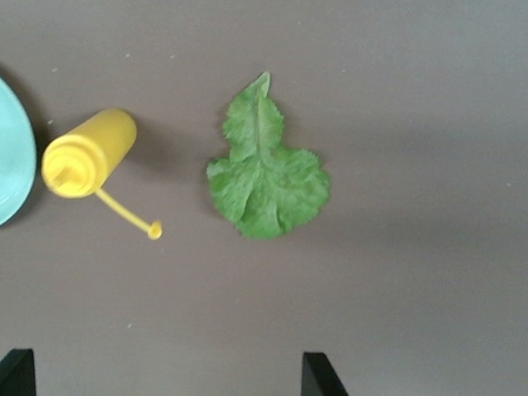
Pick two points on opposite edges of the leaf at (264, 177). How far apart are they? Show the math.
Real size ≈ 14.1 cm
Edges: (227, 114), (294, 227)
Apparent size = √((294 − 227)² + (227 − 114)²) = 131 px
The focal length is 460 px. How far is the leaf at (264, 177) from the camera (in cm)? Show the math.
Distance = focal length × real size ÷ apparent size = 460 × 14.1 ÷ 131 = 49.5 cm
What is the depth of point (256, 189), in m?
0.47
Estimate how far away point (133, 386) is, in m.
0.58
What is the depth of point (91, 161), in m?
0.32
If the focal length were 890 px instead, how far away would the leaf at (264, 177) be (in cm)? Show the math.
Distance = focal length × real size ÷ apparent size = 890 × 14.1 ÷ 131 = 95.8 cm
